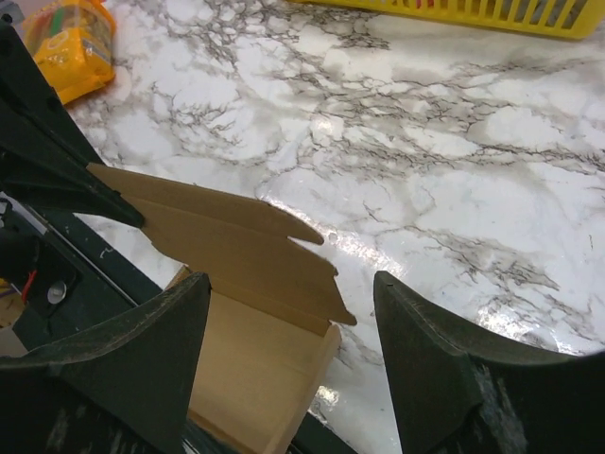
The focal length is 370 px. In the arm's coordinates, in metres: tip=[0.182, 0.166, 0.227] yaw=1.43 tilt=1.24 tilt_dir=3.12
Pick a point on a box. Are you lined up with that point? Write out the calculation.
Box: pixel (271, 340)
Going straight down, the gripper lands at: (323, 297)
Error right in the image ≈ -0.051 m
Error up in the image ≈ -0.017 m
Image right, in the arm's axes = (cos(yaw), sin(yaw)) = (cos(1.43), sin(1.43)) = (0.140, 0.990)
Image up, in the arm's axes = (-sin(yaw), cos(yaw)) = (-0.990, 0.140)
Move = error right × image right + error up × image up = -0.051 × (0.140, 0.990) + (-0.017) × (-0.990, 0.140) = (0.010, -0.053) m
New position = tip + move = (0.182, 0.166) + (0.010, -0.053) = (0.192, 0.113) m
Length of the move = √(0.010² + (-0.053)²) = 0.054 m
Lined up (within 0.02 m)? 0.054 ≥ 0.02, so no
